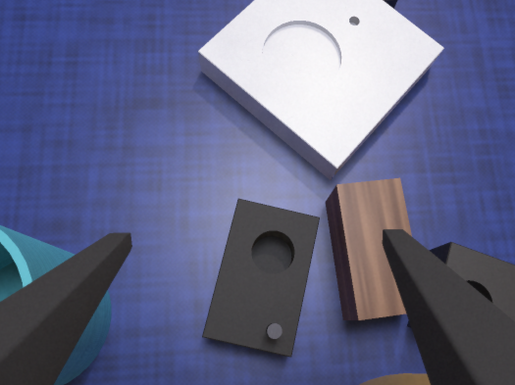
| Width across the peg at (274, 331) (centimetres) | 0.7 |
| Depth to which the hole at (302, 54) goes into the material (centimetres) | 0.4 |
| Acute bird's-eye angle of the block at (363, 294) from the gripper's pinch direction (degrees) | 83 |
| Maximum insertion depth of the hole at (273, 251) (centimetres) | 1.8 |
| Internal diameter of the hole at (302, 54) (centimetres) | 4.6 |
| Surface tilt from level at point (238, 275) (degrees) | 0 |
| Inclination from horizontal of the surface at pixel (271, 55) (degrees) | 0 |
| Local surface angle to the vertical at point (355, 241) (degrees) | 90 |
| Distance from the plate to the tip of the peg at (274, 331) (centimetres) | 1.4 |
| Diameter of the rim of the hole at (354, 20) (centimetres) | 0.7 |
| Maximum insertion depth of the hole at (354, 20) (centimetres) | 0.7 |
